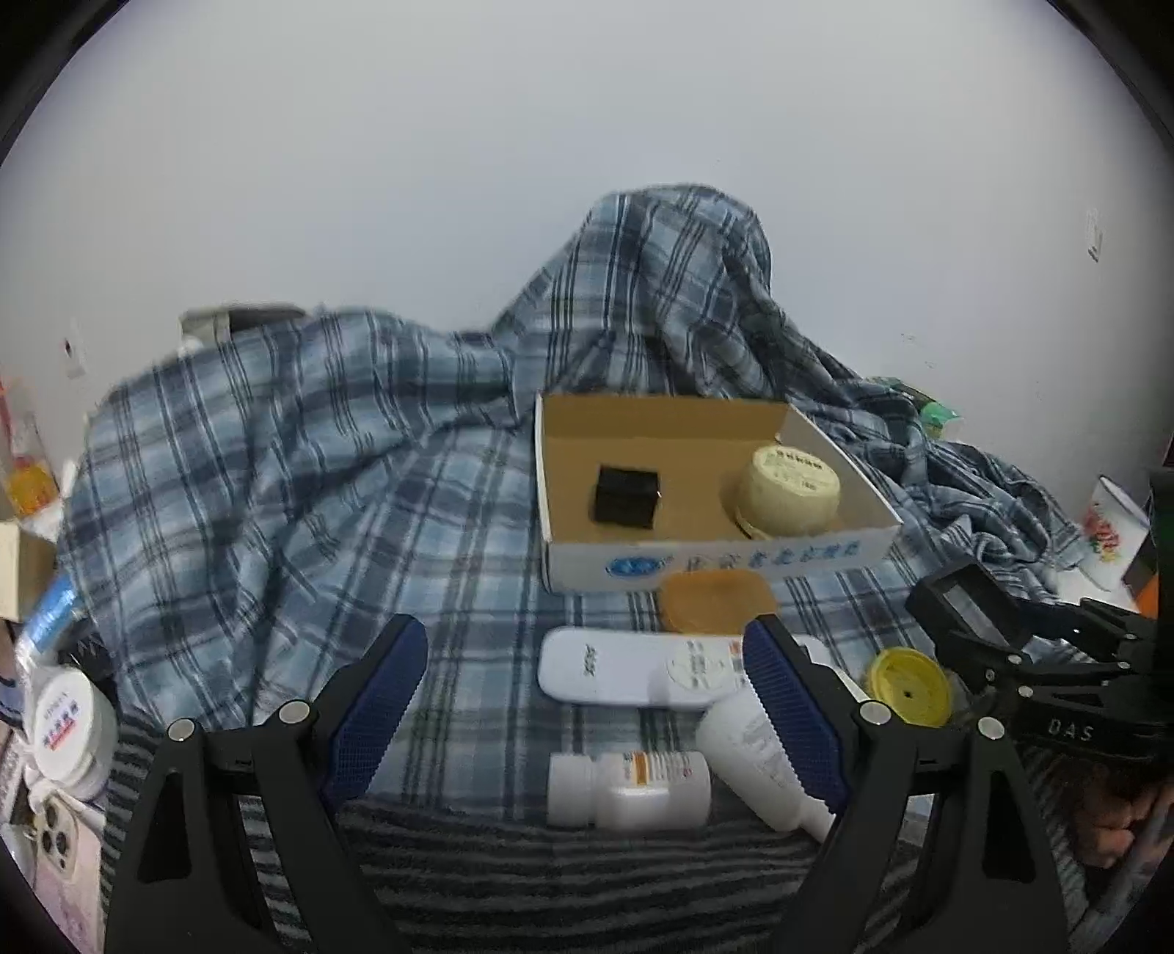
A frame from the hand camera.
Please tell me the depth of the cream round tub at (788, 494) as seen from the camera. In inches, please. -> 10.3 in.
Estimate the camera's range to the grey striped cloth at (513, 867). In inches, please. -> 4.0 in.
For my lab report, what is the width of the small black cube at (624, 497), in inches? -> 1.6 in.
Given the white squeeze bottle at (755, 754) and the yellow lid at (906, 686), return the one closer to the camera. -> The white squeeze bottle.
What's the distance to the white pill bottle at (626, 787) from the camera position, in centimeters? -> 13.2 cm.
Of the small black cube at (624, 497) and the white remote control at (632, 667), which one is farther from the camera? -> The small black cube.
